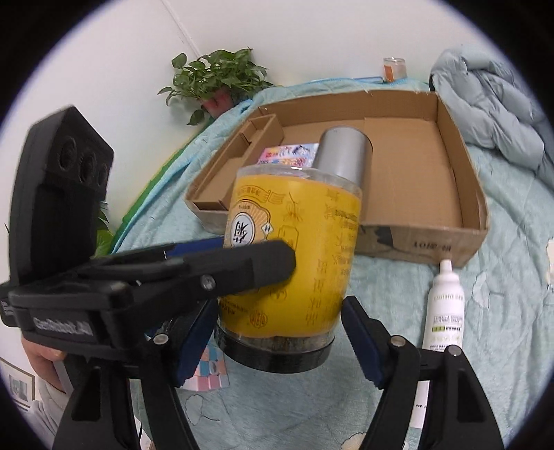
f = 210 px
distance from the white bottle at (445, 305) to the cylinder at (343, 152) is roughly 21.1 centimeters
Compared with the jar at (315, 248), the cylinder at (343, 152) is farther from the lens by 14.7 centimeters.
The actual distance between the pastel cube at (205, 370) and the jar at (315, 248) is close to 20.5 centimeters.
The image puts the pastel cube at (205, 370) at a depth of 19.9 centimeters.
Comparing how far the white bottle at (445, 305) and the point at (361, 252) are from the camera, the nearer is the white bottle at (445, 305).
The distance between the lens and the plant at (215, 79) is 63.0 centimeters.
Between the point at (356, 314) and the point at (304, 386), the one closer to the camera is the point at (356, 314).
